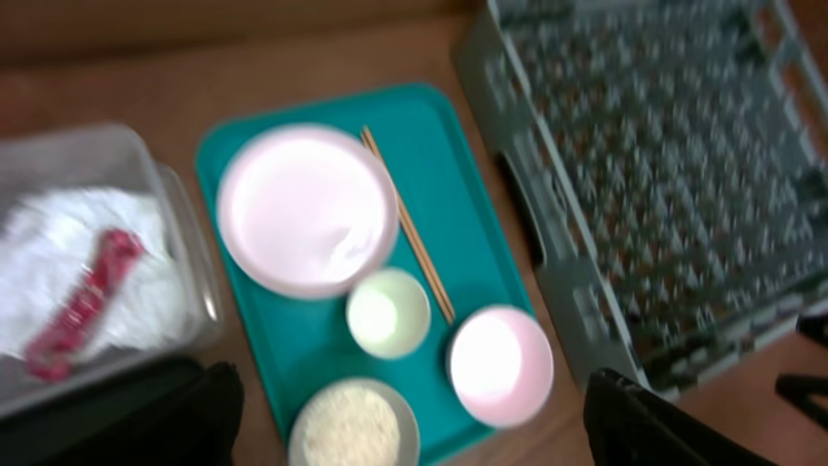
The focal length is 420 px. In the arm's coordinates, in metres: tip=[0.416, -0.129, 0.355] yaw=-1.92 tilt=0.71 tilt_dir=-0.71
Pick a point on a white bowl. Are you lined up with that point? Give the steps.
White bowl: pixel (308, 225)
Where the gripper would land if lowered straight down: (310, 334)
Error right in the picture: about -0.009 m
Error up in the picture: about 0.116 m
Picture right, in the arm's axes = (cos(yaw), sin(yaw)) = (cos(-1.92), sin(-1.92)) = (-0.342, -0.940)
Picture up, in the arm's axes = (-sin(yaw), cos(yaw)) = (0.940, -0.342)
Move = error right * picture right + error up * picture up = -0.009 * (-0.342, -0.940) + 0.116 * (0.940, -0.342) = (0.112, -0.031) m
Goal = tip + move = (0.416, -0.129) + (0.112, -0.031) = (0.528, -0.160) m
Distance to move = sqrt(0.112^2 + (-0.031)^2) = 0.116 m
Lined up (within 0.02 m)? 0.116 >= 0.02, so no
